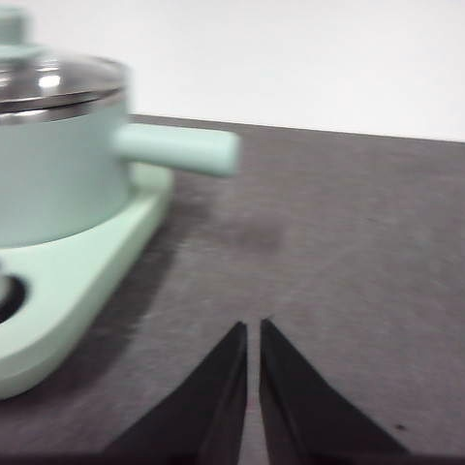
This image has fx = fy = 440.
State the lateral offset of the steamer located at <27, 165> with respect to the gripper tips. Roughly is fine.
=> Left: 13 centimeters.
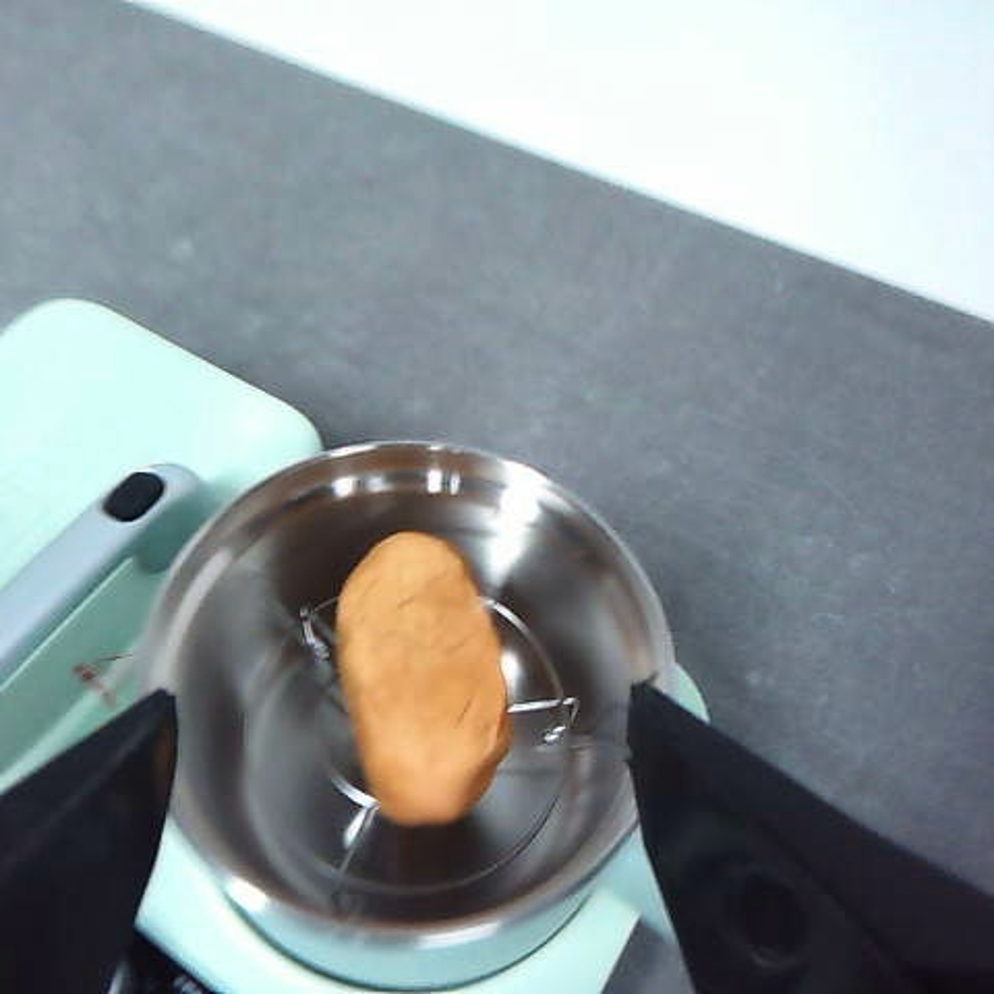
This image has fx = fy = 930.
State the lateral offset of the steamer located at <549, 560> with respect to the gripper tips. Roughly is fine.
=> Right: 5 centimeters.
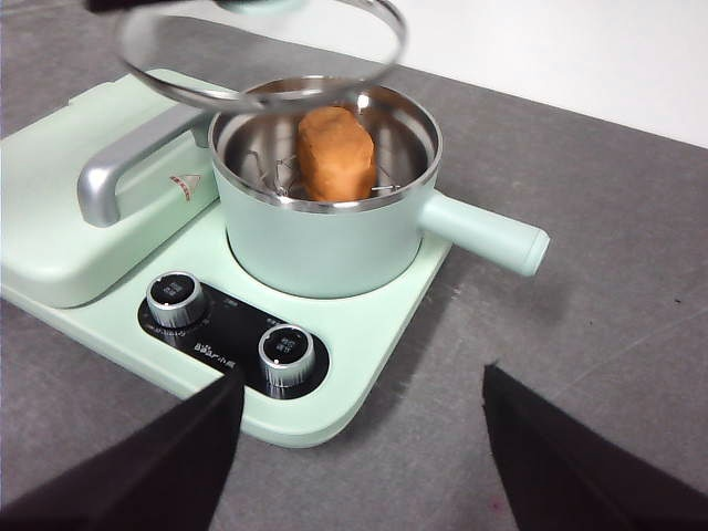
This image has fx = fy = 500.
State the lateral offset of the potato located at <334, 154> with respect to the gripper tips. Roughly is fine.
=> Left: 2 centimeters.
